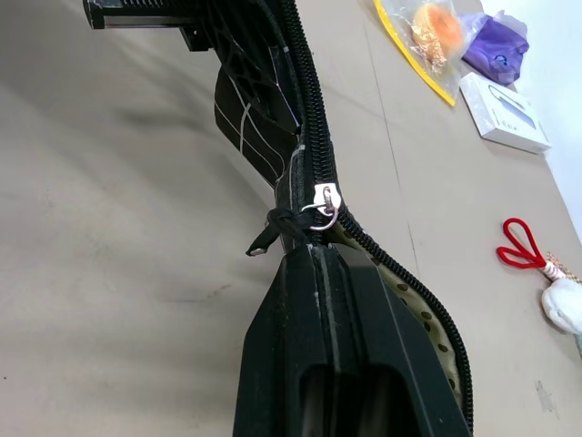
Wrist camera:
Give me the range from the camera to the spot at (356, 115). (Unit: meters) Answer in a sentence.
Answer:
The depth of the spot at (356, 115) is 0.357 m.
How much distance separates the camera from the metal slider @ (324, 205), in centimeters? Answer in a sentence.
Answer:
Measured from the camera, the metal slider @ (324, 205) is 10.1 cm away.
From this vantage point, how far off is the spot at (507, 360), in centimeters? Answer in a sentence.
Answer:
Looking through the camera, the spot at (507, 360) is about 33.4 cm away.
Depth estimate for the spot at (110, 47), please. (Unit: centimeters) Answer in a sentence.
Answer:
The spot at (110, 47) appears at a camera distance of 23.9 cm.
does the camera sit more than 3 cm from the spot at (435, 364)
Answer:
yep
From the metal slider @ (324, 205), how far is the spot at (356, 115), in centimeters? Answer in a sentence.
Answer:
As the crow flies, the metal slider @ (324, 205) to the spot at (356, 115) is 28.1 cm.
